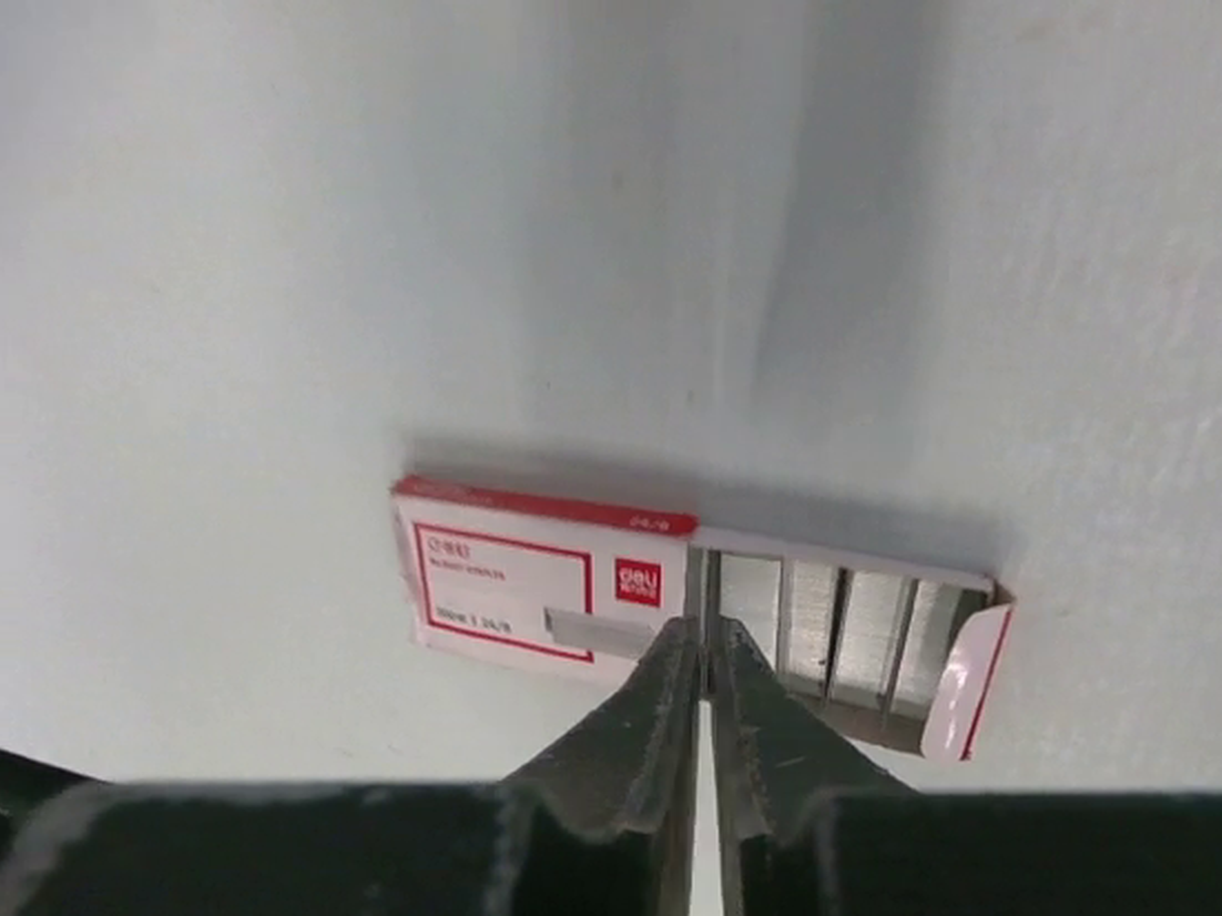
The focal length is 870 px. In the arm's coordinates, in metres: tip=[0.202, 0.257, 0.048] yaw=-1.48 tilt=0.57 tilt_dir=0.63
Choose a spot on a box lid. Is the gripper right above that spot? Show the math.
Box lid: pixel (502, 582)
Spot straight below the gripper: (744, 577)
Offset right in the image ≈ -0.052 m
Offset up in the image ≈ -0.006 m
Image right, in the arm's axes = (cos(yaw), sin(yaw)) = (cos(-1.48), sin(-1.48)) = (0.091, -0.996)
Image up, in the arm's axes = (-sin(yaw), cos(yaw)) = (0.996, 0.091)
Move = offset right * image right + offset up * image up = -0.052 * (0.091, -0.996) + (-0.006) * (0.996, 0.091) = (-0.011, 0.051) m
Goal = tip + move = (0.202, 0.257) + (-0.011, 0.051) = (0.191, 0.308) m
Distance to move = sqrt((-0.011)^2 + 0.051^2) = 0.052 m
Lined up (within 0.02 m)? 0.052 >= 0.02, so no
